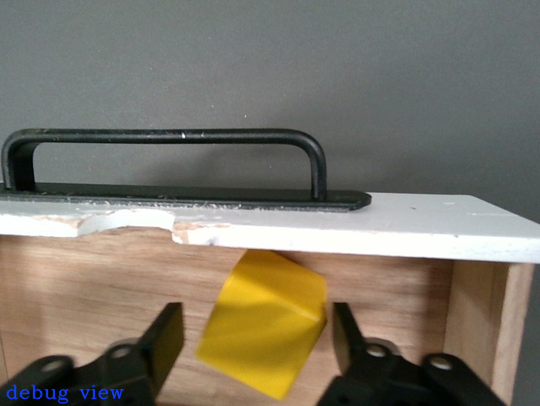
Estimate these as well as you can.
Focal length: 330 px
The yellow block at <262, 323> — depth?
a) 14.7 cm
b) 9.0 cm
a)

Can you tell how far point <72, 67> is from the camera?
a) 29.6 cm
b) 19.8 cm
a)

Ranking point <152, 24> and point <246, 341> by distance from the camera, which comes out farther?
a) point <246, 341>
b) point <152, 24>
b)

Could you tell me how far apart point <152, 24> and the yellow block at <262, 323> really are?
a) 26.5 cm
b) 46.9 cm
a)

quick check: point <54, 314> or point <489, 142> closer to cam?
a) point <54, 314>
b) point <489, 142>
a)

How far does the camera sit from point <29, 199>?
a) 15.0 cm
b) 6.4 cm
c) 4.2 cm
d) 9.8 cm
a)

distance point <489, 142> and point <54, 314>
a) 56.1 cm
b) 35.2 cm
b)

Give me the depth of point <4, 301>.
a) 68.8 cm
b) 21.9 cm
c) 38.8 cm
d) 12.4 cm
b)

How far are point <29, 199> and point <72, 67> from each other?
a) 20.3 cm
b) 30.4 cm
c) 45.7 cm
a)

